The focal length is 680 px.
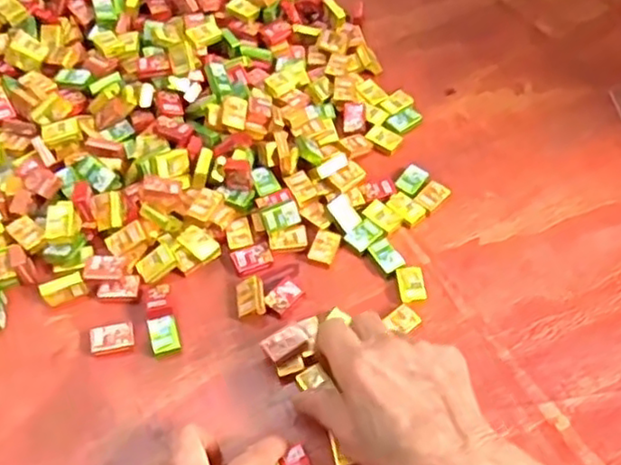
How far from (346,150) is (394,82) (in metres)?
0.10

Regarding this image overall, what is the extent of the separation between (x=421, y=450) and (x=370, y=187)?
22.0 centimetres

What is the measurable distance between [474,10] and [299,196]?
286mm

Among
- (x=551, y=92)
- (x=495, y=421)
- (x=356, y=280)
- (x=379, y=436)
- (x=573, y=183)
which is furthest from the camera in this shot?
(x=551, y=92)

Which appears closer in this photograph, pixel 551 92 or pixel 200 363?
pixel 200 363

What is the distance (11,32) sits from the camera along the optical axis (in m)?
0.54

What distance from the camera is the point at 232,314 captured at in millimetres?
442

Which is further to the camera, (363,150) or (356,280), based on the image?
(363,150)

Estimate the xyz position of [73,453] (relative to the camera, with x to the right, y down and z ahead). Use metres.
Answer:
(-0.135, 0.126, 0.394)

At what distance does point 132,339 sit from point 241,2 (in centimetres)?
30.5

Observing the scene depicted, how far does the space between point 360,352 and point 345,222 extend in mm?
141

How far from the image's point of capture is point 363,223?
473mm

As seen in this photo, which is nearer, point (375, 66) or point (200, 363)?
point (200, 363)

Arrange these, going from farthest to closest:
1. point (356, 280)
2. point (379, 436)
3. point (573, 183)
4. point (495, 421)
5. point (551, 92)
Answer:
point (551, 92), point (573, 183), point (356, 280), point (495, 421), point (379, 436)

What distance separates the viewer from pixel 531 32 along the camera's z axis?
23.88 inches

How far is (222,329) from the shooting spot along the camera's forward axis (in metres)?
0.43

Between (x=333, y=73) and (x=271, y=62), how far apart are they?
5.4 cm

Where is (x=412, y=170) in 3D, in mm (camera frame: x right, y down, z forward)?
(76, -46, 500)

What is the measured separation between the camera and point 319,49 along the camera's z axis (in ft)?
1.88

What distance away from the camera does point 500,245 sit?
468 millimetres

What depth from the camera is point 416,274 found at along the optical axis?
448 millimetres

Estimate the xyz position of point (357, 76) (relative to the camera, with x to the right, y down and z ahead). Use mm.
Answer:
(40, -130, 560)

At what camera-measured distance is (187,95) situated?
516 millimetres
